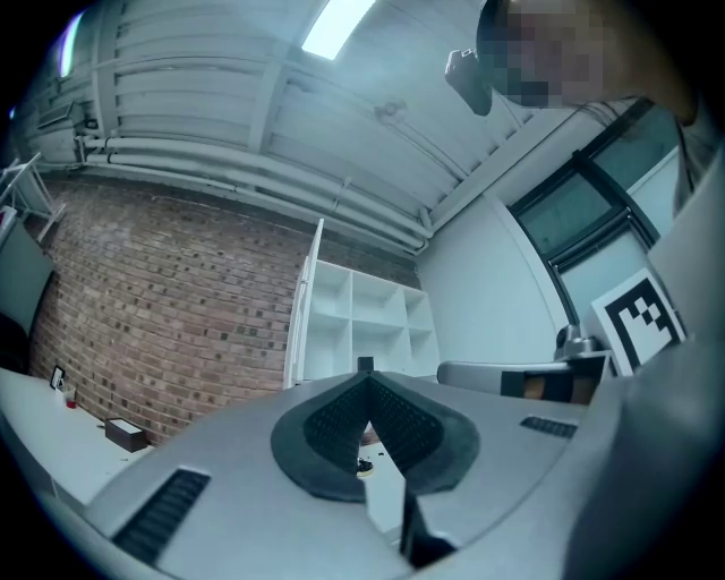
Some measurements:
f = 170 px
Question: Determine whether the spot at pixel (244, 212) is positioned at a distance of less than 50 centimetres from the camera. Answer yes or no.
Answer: No.

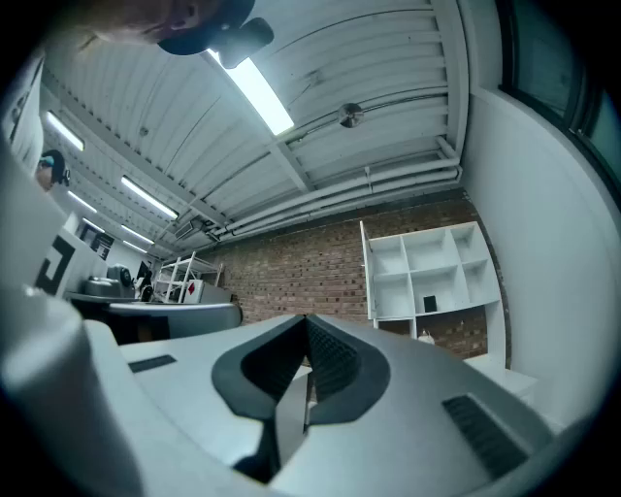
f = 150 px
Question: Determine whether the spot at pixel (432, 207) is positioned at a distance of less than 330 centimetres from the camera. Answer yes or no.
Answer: Yes.

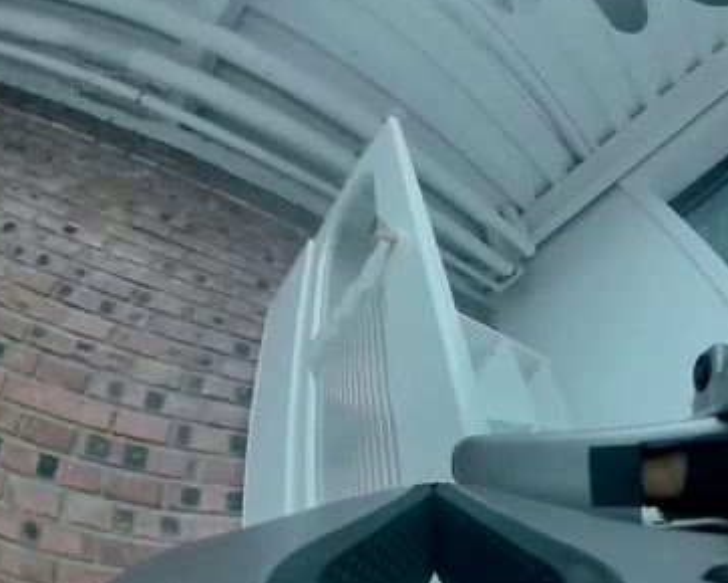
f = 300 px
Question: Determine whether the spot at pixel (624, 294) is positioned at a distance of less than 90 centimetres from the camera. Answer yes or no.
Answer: No.

